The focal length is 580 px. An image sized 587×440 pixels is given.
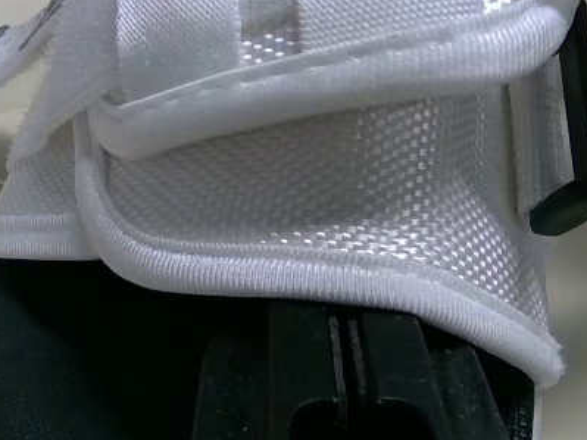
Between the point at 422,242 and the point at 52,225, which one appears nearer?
the point at 422,242

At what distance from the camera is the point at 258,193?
0.070 meters

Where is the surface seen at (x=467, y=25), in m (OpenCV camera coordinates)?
(0.019, -0.021, 0.063)

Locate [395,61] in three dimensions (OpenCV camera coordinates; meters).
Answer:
(0.011, -0.018, 0.064)

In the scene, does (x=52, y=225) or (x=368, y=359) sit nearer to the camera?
(x=368, y=359)

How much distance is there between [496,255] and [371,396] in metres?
0.029

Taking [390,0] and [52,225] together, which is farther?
[52,225]

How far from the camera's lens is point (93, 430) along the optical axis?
0.092 meters

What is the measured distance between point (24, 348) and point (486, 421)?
0.077 m

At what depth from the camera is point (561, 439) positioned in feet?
0.316

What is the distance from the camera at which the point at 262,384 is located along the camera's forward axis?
62 millimetres

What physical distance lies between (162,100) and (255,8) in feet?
0.052

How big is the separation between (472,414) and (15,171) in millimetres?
82

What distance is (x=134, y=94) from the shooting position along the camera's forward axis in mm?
72

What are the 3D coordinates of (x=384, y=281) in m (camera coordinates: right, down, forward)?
(0.010, 0.007, 0.066)

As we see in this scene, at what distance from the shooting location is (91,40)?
7.7 centimetres

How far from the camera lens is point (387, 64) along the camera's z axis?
6.4 cm

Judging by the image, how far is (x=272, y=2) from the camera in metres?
0.066

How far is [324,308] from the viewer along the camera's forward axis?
6.7 cm
